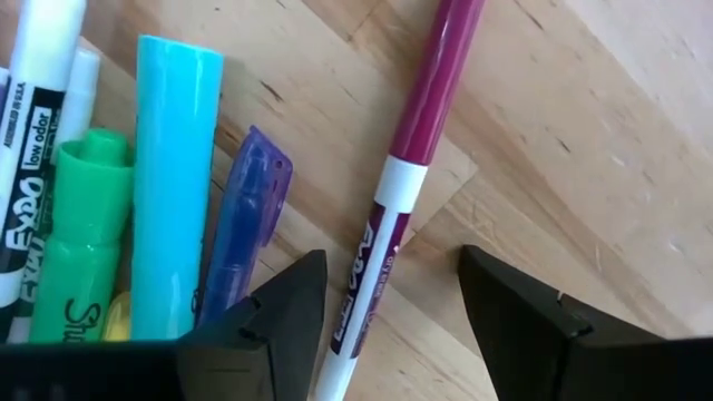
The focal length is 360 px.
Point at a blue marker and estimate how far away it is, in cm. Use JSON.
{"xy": [261, 172], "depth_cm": 8.6}
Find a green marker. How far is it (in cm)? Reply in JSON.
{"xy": [95, 170], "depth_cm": 7.8}
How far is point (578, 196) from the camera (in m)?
0.10
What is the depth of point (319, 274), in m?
0.09
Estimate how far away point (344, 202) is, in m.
0.10
